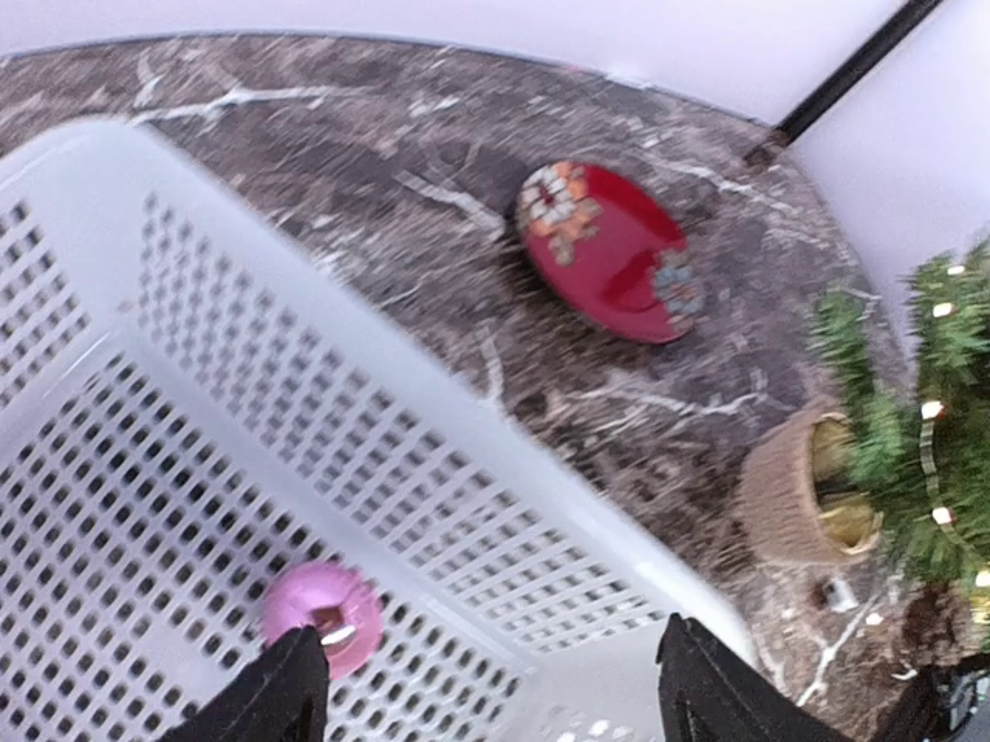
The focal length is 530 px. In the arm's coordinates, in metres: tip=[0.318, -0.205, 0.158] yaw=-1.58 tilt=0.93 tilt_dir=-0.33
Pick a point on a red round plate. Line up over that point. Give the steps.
Red round plate: at (607, 251)
Spot straight below the gripper: (379, 631)
Gap right in the picture ~ 0.153 m
Gap up in the picture ~ 0.245 m
Picture right, in the arm's axes = (cos(yaw), sin(yaw)) = (cos(-1.58), sin(-1.58)) = (-0.009, -1.000)
Picture up, in the arm's axes = (-sin(yaw), cos(yaw)) = (1.000, -0.009)
Move = gap right * picture right + gap up * picture up = 0.153 * (-0.009, -1.000) + 0.245 * (1.000, -0.009) = (0.244, -0.155) m
Target = tip + move = (0.318, -0.205) + (0.244, -0.155) = (0.562, -0.360) m
Distance to move = sqrt(0.244**2 + (-0.155)**2) = 0.289 m
Lined up before the move (within 0.02 m)? 0.289 >= 0.02, so no
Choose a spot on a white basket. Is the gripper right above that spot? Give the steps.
White basket: at (186, 387)
Spot straight below the gripper: (379, 631)
Gap right in the picture ~ -0.092 m
Gap up in the picture ~ 0.099 m
Picture right, in the arm's axes = (cos(yaw), sin(yaw)) = (cos(-1.58), sin(-1.58)) = (-0.009, -1.000)
Picture up, in the arm's axes = (-sin(yaw), cos(yaw)) = (1.000, -0.009)
Move = gap right * picture right + gap up * picture up = -0.092 * (-0.009, -1.000) + 0.099 * (1.000, -0.009) = (0.100, 0.091) m
Target = tip + move = (0.318, -0.205) + (0.100, 0.091) = (0.418, -0.114) m
Distance to move = sqrt(0.100**2 + 0.091**2) = 0.135 m
Lined up (within 0.02 m)? 0.135 >= 0.02, so no
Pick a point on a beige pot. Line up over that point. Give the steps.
Beige pot: at (797, 492)
Spot straight below the gripper: (379, 631)
Gap right in the picture ~ 0.238 m
Gap up in the picture ~ 0.061 m
Picture right, in the arm's axes = (cos(yaw), sin(yaw)) = (cos(-1.58), sin(-1.58)) = (-0.009, -1.000)
Picture up, in the arm's axes = (-sin(yaw), cos(yaw)) = (1.000, -0.009)
Move = gap right * picture right + gap up * picture up = 0.238 * (-0.009, -1.000) + 0.061 * (1.000, -0.009) = (0.059, -0.239) m
Target = tip + move = (0.318, -0.205) + (0.059, -0.239) = (0.377, -0.444) m
Distance to move = sqrt(0.059**2 + (-0.239)**2) = 0.246 m
Lined up before the move (within 0.02 m)? 0.246 >= 0.02, so no
